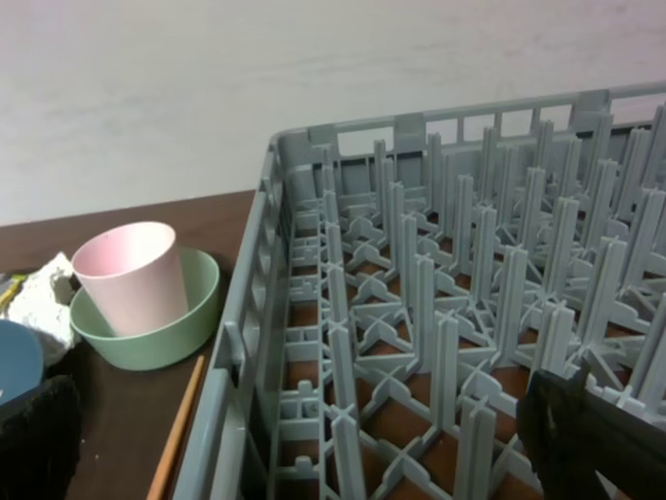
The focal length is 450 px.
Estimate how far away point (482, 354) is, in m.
0.293
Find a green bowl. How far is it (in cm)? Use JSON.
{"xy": [147, 352], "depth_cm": 31.8}
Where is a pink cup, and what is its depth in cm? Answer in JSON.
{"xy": [153, 296], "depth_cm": 31.5}
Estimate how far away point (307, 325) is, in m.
0.357
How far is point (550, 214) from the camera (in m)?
0.407
